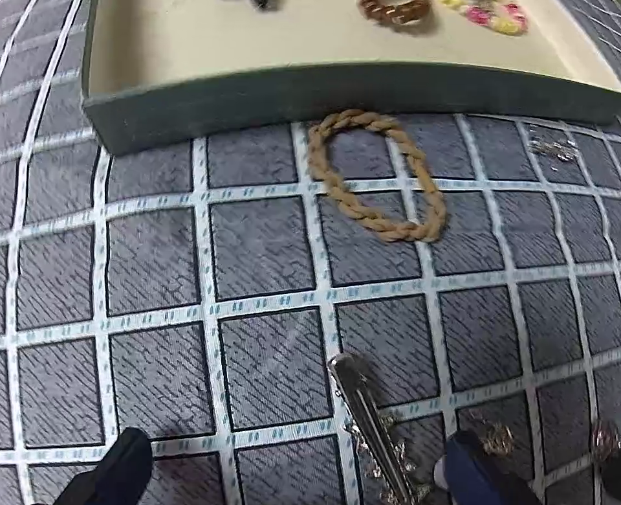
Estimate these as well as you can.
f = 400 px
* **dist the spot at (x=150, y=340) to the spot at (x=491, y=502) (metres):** 0.113
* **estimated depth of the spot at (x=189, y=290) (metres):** 0.130
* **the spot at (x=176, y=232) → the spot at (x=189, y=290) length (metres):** 0.023
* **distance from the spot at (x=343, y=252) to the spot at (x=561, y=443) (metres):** 0.122
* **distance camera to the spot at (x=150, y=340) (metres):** 0.124
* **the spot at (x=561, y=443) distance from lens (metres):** 0.130
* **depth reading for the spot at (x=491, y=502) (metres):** 0.070
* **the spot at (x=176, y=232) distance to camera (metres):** 0.137
